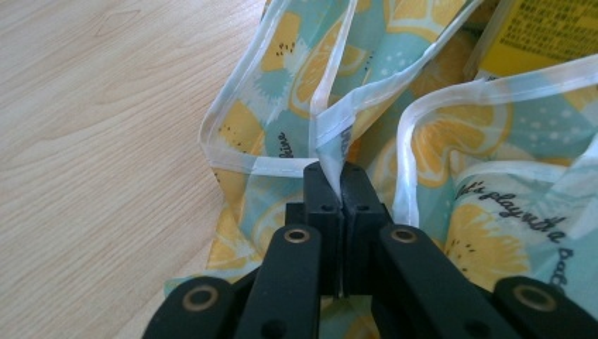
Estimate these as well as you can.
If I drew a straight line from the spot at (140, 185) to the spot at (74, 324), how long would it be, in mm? 56 millimetres
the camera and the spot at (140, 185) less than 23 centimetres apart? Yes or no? Yes
